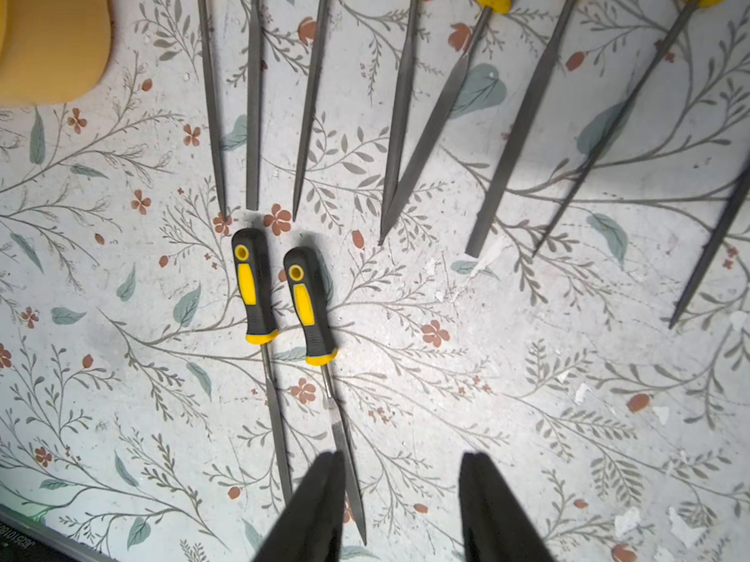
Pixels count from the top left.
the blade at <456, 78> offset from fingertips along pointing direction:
13.6 cm
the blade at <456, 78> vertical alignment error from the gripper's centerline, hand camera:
up by 7.2 cm
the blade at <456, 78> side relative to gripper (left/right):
right
